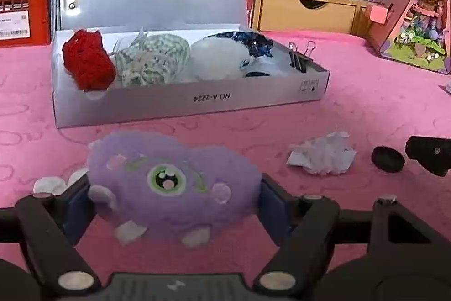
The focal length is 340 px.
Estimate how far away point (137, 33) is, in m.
0.51
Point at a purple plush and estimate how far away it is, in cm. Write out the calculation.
Pixel: (154, 184)
Opposite edges: (90, 185), (259, 192)
Size in pixels = √((259 - 90)² + (192 - 185)²) = 169 px
True size ≈ 6.5 cm
Distance = focal length · true size / size in pixels = 340 · 6.5 / 169 = 13.1 cm
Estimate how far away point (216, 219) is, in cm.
12.0
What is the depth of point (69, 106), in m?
0.28
